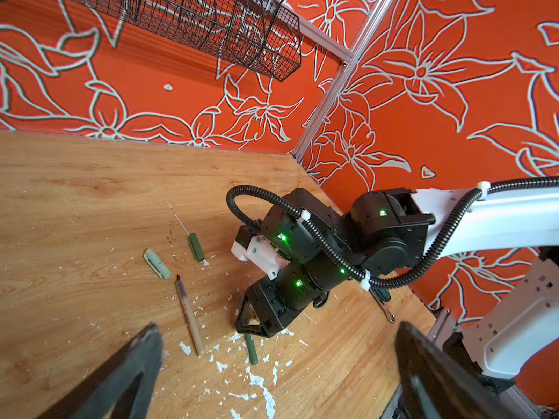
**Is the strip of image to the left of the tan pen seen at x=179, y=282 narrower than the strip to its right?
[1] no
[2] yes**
2

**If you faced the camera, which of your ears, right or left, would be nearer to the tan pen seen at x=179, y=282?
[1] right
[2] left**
1

